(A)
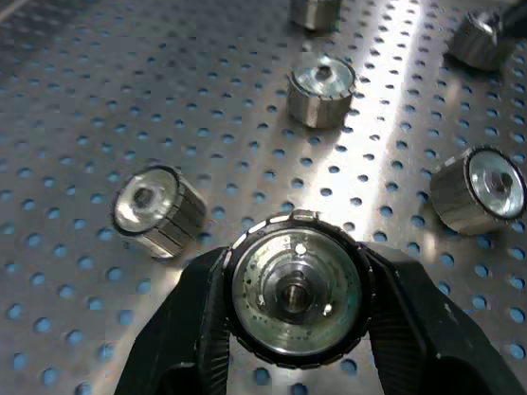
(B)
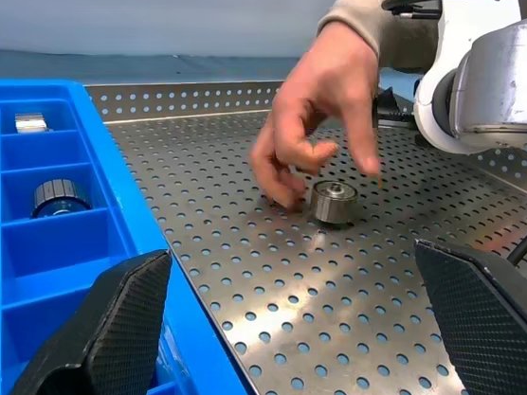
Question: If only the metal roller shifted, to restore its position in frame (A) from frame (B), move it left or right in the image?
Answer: Left

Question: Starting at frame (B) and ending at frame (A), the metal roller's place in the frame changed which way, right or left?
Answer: Left

